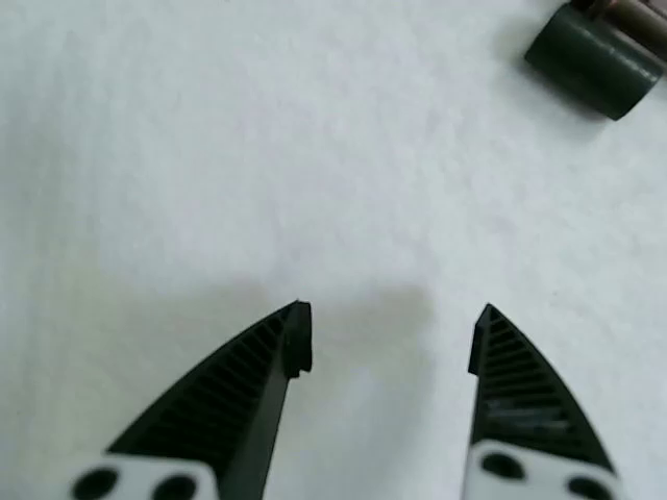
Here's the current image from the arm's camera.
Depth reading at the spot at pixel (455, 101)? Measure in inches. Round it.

6

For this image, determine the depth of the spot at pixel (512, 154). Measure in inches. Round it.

6

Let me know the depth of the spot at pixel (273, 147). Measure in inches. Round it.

6

